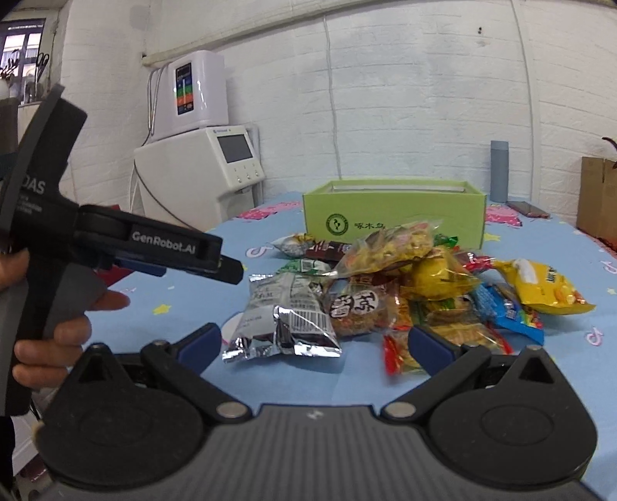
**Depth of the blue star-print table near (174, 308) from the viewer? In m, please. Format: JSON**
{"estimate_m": 0.330}

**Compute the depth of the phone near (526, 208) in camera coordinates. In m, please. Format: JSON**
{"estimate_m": 0.614}

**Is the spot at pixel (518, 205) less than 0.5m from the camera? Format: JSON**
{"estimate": false}

